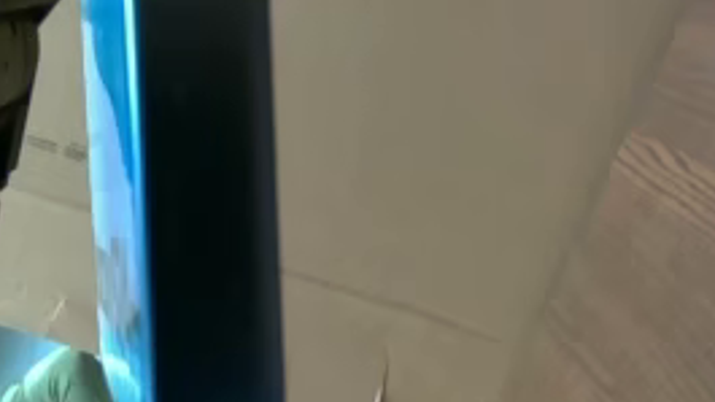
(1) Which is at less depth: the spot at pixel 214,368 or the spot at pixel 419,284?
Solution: the spot at pixel 214,368
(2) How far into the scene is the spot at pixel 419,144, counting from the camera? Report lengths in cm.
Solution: ~81.6 cm
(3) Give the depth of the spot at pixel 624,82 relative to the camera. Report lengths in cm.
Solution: ~81.1 cm
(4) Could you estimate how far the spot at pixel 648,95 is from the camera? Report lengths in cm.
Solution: ~80.5 cm
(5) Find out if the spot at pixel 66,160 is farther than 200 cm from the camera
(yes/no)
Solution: no
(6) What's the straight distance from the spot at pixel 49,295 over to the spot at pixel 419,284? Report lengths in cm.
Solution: ~36.0 cm
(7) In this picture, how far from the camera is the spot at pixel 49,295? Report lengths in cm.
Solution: ~83.1 cm
